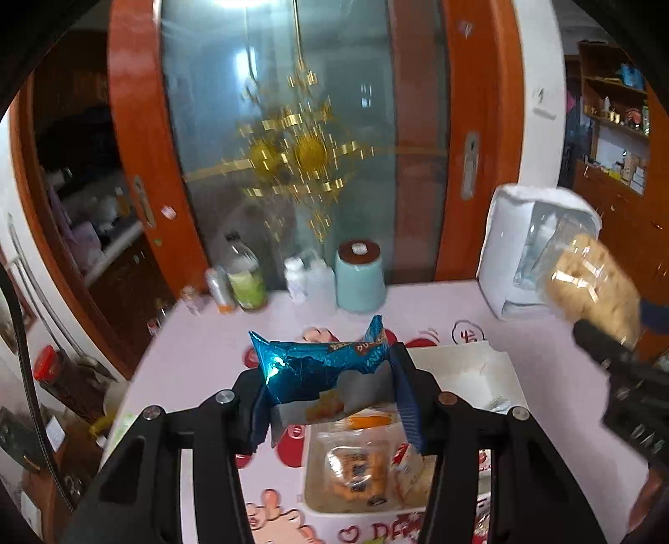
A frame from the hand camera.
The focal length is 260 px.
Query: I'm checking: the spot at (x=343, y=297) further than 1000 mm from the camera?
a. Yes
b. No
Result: b.
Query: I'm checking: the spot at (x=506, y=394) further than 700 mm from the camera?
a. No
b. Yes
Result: a.
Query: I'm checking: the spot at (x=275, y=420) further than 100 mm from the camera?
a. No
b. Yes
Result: a.
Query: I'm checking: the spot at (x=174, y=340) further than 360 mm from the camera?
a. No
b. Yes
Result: b.
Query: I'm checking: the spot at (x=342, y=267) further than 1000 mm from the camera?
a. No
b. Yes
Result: a.
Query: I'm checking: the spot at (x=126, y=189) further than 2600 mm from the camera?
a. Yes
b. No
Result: b.
